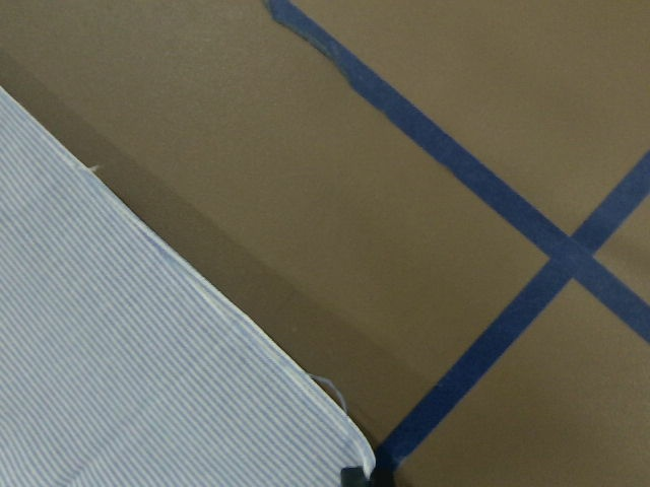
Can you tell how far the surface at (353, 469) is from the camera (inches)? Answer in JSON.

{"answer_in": 6.5}

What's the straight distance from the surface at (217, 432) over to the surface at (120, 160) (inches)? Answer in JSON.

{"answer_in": 4.5}

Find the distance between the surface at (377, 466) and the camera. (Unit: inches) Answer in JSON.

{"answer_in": 6.8}

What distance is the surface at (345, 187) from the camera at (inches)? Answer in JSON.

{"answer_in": 7.1}

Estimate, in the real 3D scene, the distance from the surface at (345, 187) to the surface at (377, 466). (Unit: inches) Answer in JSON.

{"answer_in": 4.1}

